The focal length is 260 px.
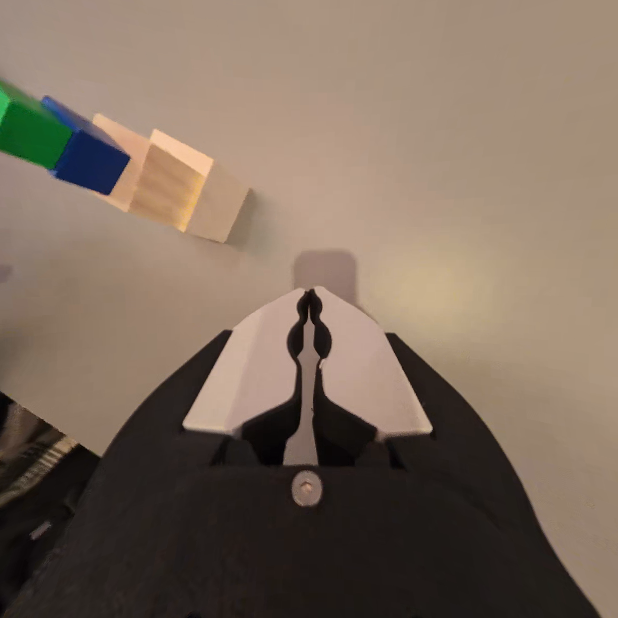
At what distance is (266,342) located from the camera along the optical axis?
90 mm

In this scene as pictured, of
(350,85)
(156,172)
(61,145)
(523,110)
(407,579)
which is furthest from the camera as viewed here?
(350,85)

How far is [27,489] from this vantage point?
30.0 cm

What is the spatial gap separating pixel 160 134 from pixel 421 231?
0.189 meters

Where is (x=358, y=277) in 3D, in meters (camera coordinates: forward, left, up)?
(0.199, -0.038, 0.024)

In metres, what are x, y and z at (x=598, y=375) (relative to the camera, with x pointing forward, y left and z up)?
(0.167, -0.186, -0.043)

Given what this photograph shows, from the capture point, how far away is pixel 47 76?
0.825ft

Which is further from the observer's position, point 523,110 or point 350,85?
point 350,85

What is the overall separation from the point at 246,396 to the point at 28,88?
0.406 meters

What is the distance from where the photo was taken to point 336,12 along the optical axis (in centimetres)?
18.5

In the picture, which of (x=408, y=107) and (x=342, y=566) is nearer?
(x=342, y=566)

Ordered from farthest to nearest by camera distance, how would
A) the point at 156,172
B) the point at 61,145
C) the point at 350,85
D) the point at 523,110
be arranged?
the point at 350,85, the point at 523,110, the point at 156,172, the point at 61,145

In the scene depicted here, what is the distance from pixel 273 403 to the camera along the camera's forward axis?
6.9 cm

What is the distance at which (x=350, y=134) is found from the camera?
0.190 m

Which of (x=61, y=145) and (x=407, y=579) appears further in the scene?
(x=61, y=145)

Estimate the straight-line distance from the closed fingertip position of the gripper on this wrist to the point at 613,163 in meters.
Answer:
0.199

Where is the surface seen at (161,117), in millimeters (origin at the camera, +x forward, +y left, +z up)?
(226, 129, 167)

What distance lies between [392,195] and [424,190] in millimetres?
21

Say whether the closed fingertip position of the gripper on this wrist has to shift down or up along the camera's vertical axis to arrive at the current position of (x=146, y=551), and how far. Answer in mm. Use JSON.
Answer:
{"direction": "down", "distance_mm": 48}

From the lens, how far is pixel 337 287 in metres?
0.204

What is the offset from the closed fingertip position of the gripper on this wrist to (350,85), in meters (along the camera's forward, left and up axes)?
(0.044, -0.029, 0.152)

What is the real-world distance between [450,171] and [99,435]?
1.347 ft

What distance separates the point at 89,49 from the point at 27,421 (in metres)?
0.431

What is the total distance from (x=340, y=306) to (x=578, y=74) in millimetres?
208

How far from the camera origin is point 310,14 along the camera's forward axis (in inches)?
7.45

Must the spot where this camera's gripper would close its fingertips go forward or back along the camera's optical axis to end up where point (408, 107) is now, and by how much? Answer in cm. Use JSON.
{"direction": "forward", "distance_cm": 3.6}

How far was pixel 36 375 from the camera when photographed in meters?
0.296
